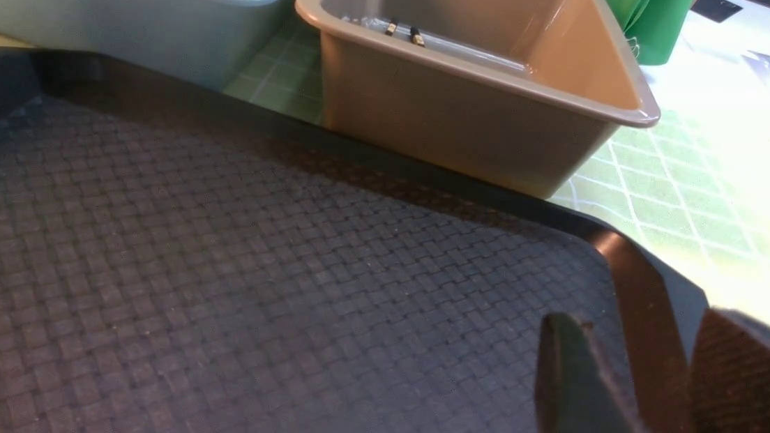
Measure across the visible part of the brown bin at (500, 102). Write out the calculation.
Real span ≈ 22.2 cm
Edge pixels: (297, 2), (657, 119)
Apparent span = √((657 - 297)² + (119 - 2)²) = 379 px
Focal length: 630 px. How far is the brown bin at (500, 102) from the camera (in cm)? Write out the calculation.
Distance from the camera = focal length · real span / apparent span = 630 · 22.2 / 379 = 36.9 cm
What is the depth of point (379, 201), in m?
0.385
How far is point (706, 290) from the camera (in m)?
0.416
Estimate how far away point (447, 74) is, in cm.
37.0
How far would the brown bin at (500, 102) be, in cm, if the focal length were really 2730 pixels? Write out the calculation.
Distance from the camera = focal length · real span / apparent span = 2730 · 22.2 / 379 = 159.9 cm
